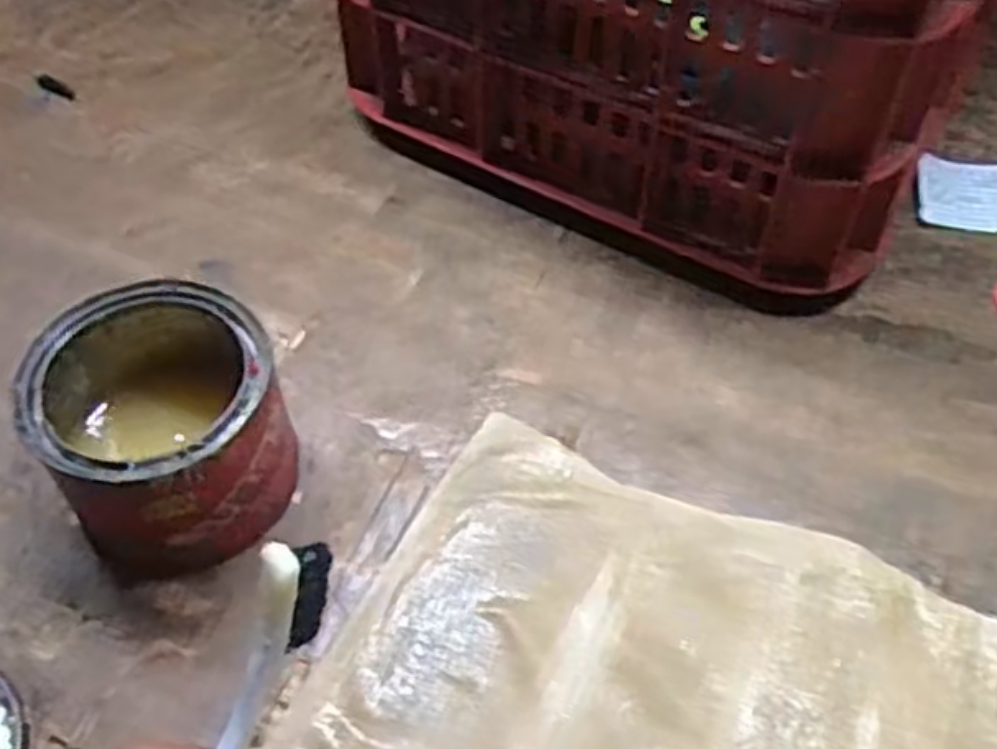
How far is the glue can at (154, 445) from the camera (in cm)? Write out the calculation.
Opposite edges: (154, 279), (154, 577)
Real span ≈ 13.9 cm
Span in the image = 577 − 279 = 298 px
Focal length ≈ 1030 px
Distance = focal length × real span / span in the image = 1030 × 13.9 / 298 = 48.0 cm
